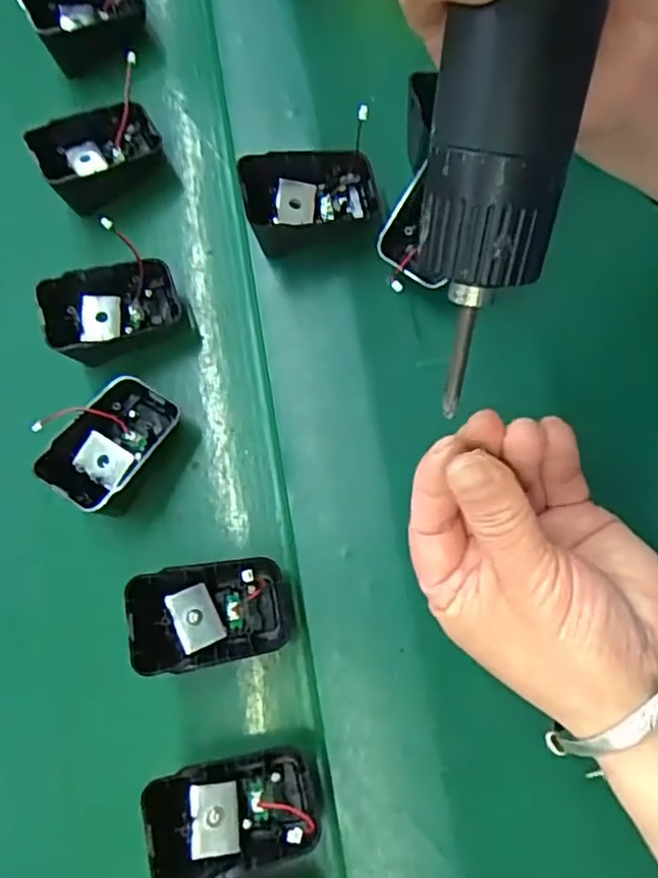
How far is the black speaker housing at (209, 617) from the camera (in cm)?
30.4
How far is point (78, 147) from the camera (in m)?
0.362
